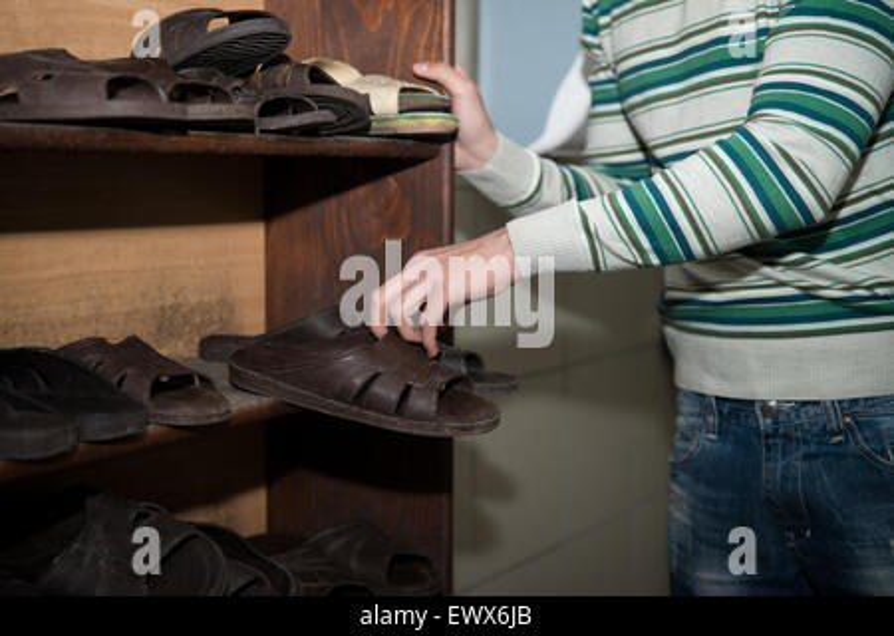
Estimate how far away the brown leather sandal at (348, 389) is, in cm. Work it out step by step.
Endpoints: (233, 353), (500, 420)
Physical size ≈ 30.7 cm
Size in the image = √((500 − 233)² + (420 − 353)²) = 275 px
Focal length ≈ 890 px
Distance from the camera = focal length × physical size ÷ size in the image = 890 × 30.7 ÷ 275 = 99.4 cm
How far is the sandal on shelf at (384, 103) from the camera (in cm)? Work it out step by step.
Endpoints: (301, 62), (450, 104)
Physical size ≈ 18.5 cm
Size in the image = √((450 − 301)² + (104 − 62)²) = 155 px
Distance from the camera = focal length × physical size ÷ size in the image = 890 × 18.5 ÷ 155 = 106.2 cm
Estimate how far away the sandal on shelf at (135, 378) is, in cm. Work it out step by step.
Endpoints: (74, 341), (219, 422)
Physical size ≈ 17.7 cm
Size in the image = √((219 − 74)² + (422 − 341)²) = 166 px
Distance from the camera = focal length × physical size ÷ size in the image = 890 × 17.7 ÷ 166 = 94.9 cm
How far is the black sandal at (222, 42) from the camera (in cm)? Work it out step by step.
Endpoints: (135, 38), (289, 44)
Physical size ≈ 16.6 cm
Size in the image = √((289 − 135)² + (44 − 38)²) = 154 px
Distance from the camera = focal length × physical size ÷ size in the image = 890 × 16.6 ÷ 154 = 95.9 cm
